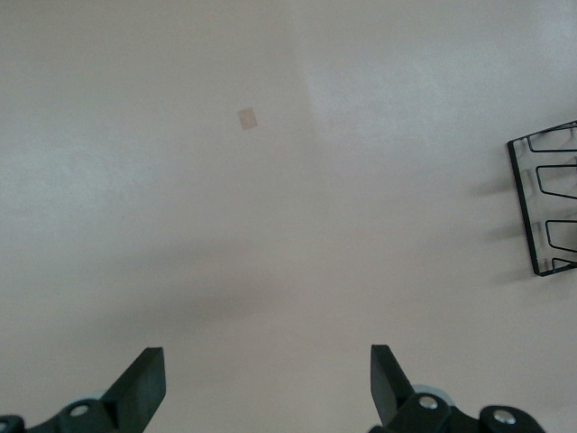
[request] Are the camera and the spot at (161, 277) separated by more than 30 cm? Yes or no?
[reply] yes
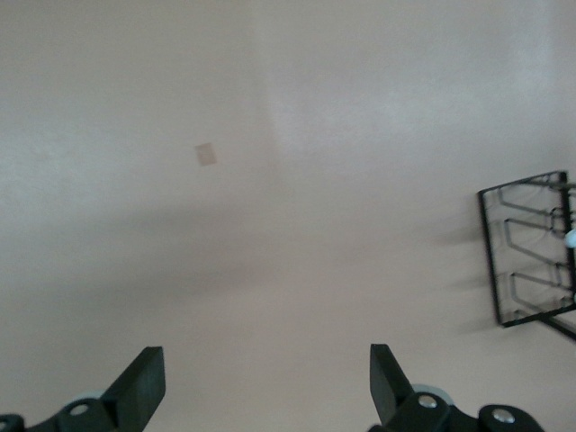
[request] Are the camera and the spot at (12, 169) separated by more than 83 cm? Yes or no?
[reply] no
